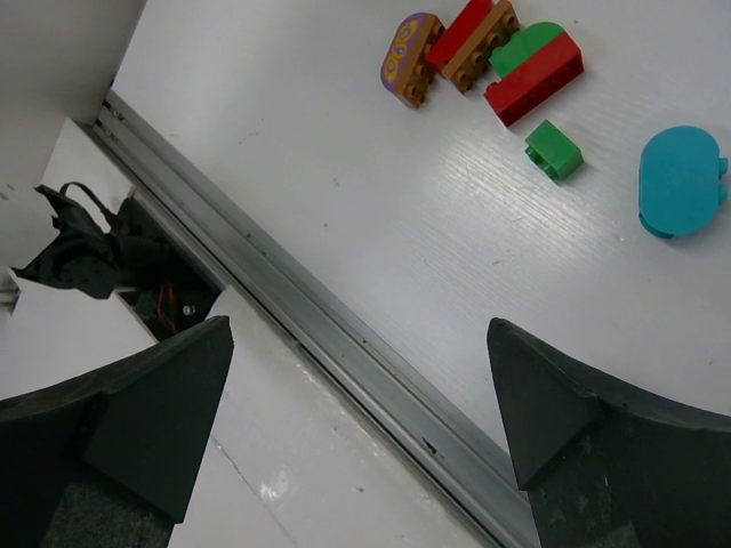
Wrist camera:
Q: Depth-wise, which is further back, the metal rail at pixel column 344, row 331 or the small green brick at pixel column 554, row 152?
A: the metal rail
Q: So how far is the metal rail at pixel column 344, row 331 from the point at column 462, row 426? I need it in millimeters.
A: approximately 132 millimeters
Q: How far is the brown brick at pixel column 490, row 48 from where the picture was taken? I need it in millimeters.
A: approximately 326 millimeters
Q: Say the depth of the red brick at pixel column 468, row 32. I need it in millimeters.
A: approximately 322 millimeters
